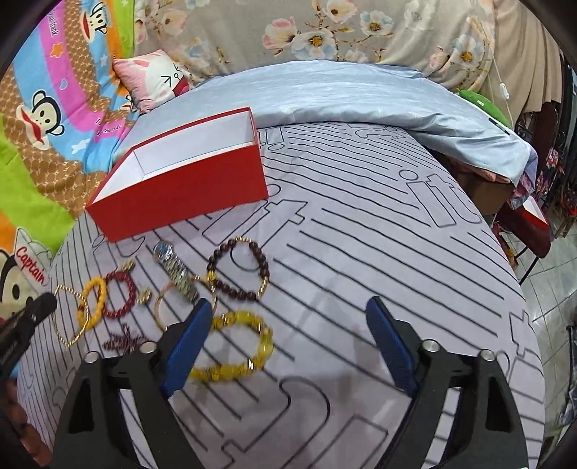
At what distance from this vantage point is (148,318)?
6.45 inches

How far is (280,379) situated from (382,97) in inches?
23.22

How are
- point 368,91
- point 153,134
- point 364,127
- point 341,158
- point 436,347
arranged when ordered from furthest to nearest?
point 368,91 > point 153,134 > point 364,127 > point 341,158 > point 436,347

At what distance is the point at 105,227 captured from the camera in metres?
0.212

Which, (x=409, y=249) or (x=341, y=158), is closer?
(x=409, y=249)

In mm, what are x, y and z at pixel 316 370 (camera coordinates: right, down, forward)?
(17, 83, 128)

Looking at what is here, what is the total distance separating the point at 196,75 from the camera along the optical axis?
873mm

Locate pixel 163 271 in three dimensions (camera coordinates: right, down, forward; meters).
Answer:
(-0.125, 0.028, 0.196)

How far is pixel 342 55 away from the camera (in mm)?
811

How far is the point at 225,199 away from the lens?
9.15 inches

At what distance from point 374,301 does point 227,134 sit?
1.155 ft

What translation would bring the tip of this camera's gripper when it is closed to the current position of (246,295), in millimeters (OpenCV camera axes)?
(-35, 4, 39)

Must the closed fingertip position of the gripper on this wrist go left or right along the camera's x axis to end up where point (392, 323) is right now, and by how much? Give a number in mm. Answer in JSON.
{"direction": "right", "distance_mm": 44}

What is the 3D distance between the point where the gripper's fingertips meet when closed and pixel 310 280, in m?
0.047

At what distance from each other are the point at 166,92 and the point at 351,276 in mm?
1094

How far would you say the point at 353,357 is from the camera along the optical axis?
0.130 meters

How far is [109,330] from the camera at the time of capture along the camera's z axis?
155 millimetres

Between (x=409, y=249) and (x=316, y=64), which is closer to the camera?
(x=409, y=249)

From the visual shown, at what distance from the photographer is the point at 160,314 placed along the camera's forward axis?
0.166 meters

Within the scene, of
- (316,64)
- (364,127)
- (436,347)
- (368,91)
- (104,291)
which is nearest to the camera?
(436,347)

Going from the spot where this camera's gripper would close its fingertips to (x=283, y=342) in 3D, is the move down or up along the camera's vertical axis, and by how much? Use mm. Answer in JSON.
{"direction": "down", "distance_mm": 32}

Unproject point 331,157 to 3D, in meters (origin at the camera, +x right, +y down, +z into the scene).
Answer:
(0.058, -0.118, 0.291)

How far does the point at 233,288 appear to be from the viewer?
175mm

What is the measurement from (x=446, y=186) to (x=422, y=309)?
18.1 cm

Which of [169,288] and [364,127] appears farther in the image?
[364,127]

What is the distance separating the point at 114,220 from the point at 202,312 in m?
0.215

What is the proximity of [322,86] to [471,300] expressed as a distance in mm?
640
